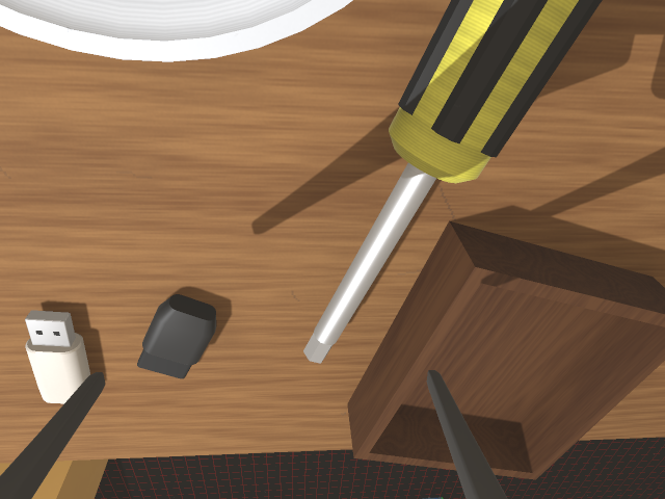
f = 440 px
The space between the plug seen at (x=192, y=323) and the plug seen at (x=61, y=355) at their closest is 18 millimeters.
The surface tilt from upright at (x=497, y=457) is 0°.
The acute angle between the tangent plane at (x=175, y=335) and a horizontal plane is 0°.
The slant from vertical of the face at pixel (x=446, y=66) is 33°.
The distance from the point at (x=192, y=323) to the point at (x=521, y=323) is 117 millimeters.
